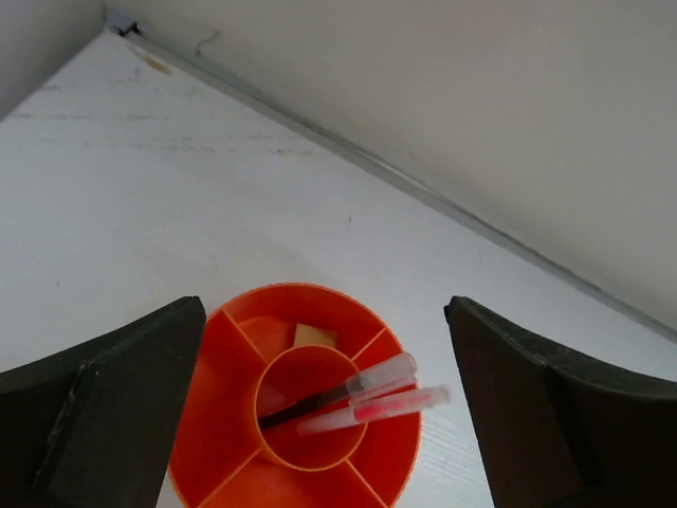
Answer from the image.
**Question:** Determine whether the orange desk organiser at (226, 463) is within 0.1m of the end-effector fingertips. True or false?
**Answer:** false

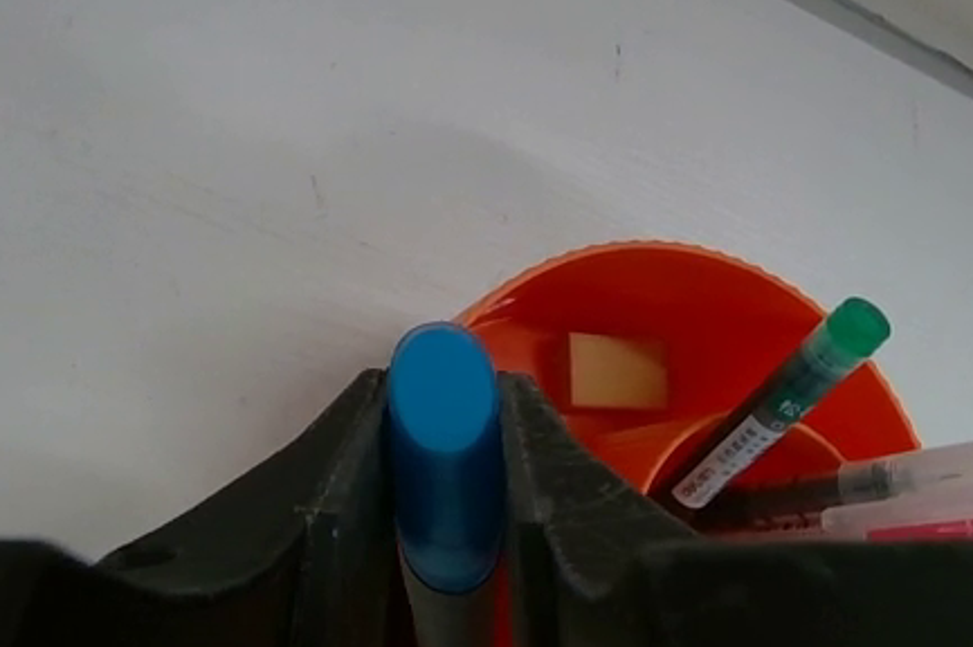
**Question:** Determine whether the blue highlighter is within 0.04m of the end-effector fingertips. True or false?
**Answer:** true

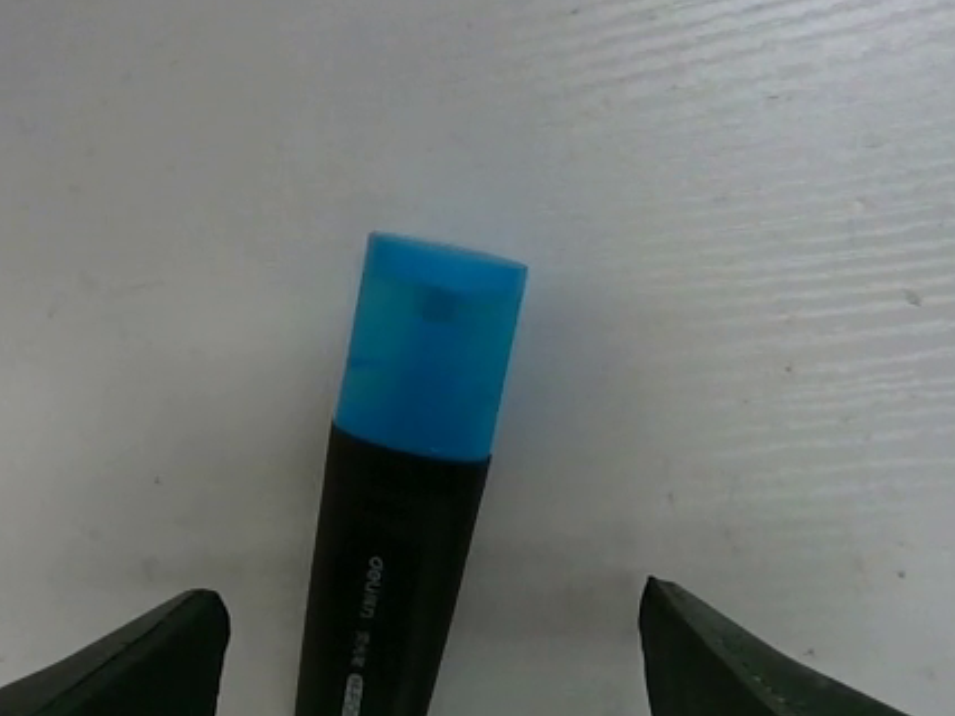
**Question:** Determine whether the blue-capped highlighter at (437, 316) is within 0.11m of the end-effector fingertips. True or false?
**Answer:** true

